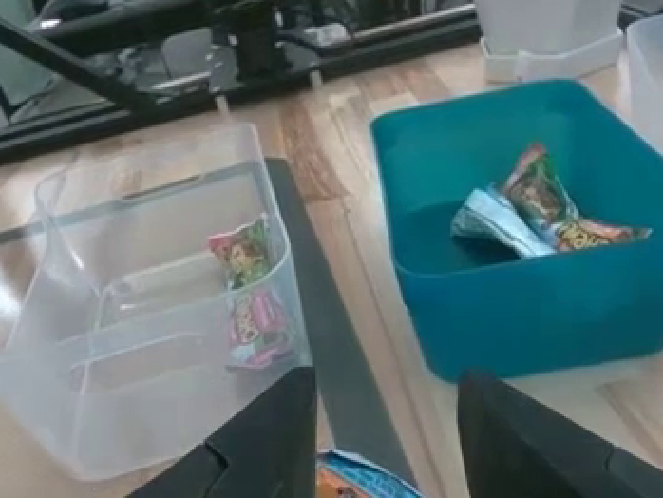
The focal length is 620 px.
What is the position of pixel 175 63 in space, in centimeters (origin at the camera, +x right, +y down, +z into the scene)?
(-21.6, -25.6, 87.2)

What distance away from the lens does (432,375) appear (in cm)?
28.8

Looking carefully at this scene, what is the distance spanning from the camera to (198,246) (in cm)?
44.9

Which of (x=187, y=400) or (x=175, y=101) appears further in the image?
(x=175, y=101)

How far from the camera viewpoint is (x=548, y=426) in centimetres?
8.0

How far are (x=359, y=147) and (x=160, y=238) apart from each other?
0.610ft

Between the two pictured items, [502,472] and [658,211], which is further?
[658,211]

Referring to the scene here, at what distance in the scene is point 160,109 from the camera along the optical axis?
72.0cm

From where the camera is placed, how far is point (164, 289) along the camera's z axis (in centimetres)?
40.8

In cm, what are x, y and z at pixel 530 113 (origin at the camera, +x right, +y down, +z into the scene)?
(12.3, -8.3, 38.6)

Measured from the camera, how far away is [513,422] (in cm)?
8.2

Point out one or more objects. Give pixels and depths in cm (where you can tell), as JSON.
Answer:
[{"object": "small square plastic bin", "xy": [557, 251]}, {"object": "rectangular plastic container", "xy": [130, 327], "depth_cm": 22.3}]

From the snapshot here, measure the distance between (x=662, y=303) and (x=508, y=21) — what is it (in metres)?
0.384

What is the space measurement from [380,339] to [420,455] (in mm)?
79

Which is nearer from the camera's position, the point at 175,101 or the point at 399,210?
the point at 399,210

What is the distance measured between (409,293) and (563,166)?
0.188 metres

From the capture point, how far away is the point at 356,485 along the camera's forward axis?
0.211 m

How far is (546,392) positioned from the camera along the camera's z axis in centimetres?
26.2
